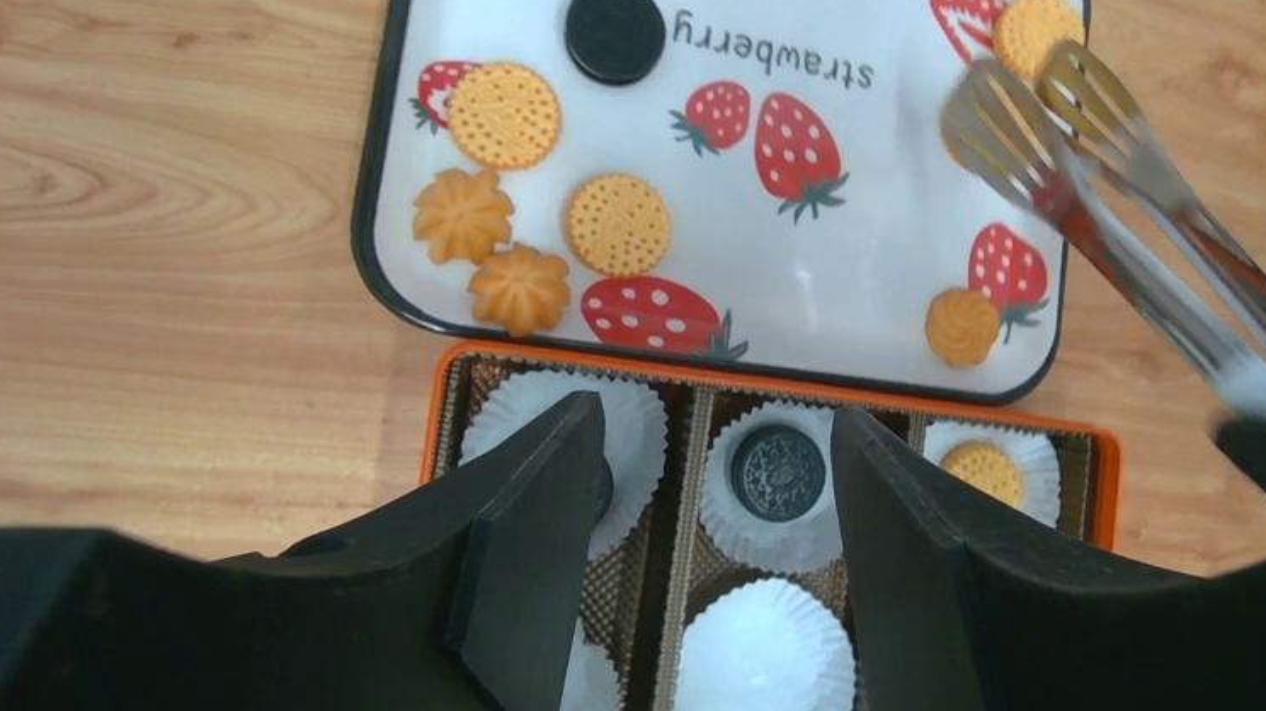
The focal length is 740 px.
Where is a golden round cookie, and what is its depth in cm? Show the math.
Location: (502, 109)
Edges: (448, 115), (560, 115)
Apparent size = 560 - 448 = 112 px
Actual size ≈ 4.8 cm
Depth = focal length * actual size / apparent size = 740 * 4.8 / 112 = 31.7 cm
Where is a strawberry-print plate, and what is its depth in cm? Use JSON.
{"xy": [838, 225], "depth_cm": 37.7}
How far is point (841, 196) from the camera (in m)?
0.379
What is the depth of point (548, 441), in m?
0.115
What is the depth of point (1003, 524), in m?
0.085
